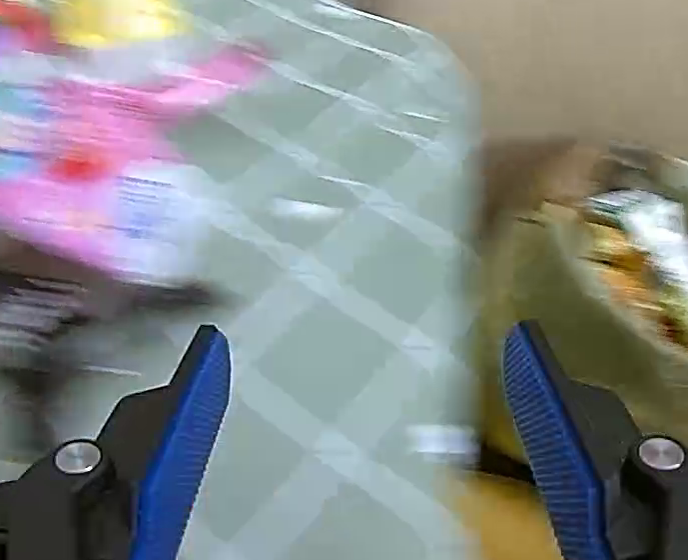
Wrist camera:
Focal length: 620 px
> Work out how far the point at <128, 375> is from the camera's viewpoint. [meters] Tell me briefly.
Looks like 0.184 m.
> I need to know which is nearer the camera, the point at <540, 176> or the point at <169, 75>. Tell me briefly.
The point at <169, 75>, I think.
> Note to self: check how much farther the point at <495, 486> is from the camera than the point at <544, 452>. [meters] Tell me briefly.
0.295 m, approximately.
> Which is farther away in this picture, the point at <102, 530> or the point at <294, 440>? Tell me briefly.
The point at <294, 440>, by depth.
> Kindly provide the distance between the point at <544, 452> and the point at <495, 486>. [meters] Tell me briefly.
roughly 0.323 m
> Quick check: how far is the point at <128, 375> from the point at <102, 530> in meters? Tell me briefly.
Roughly 0.119 m.
